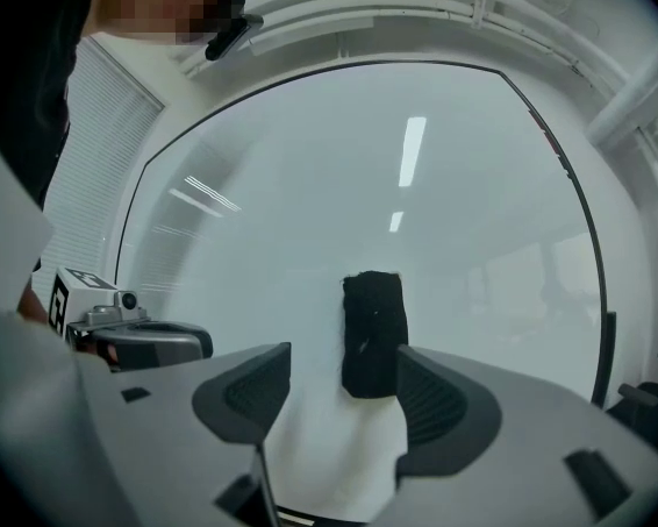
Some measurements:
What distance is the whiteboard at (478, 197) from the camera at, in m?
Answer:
About 0.173 m
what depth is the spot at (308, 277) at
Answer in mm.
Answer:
About 211 mm
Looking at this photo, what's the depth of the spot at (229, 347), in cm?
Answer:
About 22.1 cm
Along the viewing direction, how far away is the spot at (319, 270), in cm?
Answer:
About 20.9 cm
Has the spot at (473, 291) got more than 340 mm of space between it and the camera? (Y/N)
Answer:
N
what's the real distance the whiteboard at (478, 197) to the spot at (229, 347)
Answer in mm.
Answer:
About 393 mm
